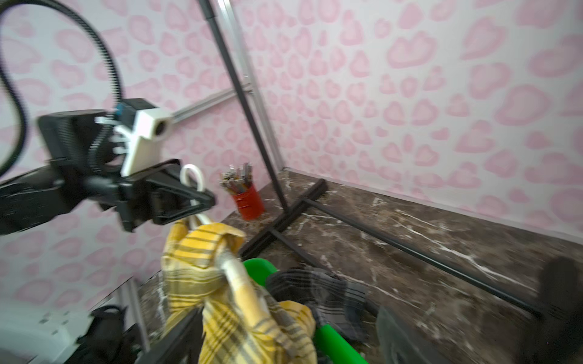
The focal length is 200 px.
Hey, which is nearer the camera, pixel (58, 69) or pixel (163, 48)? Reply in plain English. Pixel (58, 69) is closest.
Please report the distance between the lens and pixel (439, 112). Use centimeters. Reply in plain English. Maybe 47.5 cm.
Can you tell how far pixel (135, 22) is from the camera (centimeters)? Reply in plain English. About 60.2 cm.
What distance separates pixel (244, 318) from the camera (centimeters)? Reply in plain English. Roughly 18.6 cm.
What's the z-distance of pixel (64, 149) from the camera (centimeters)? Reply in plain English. Pixel (64, 149) sits about 26.1 cm away.
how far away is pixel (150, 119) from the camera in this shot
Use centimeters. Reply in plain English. Around 23.2 cm.
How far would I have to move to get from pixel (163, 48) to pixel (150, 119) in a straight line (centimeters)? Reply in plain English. Estimated: 59.6 cm.
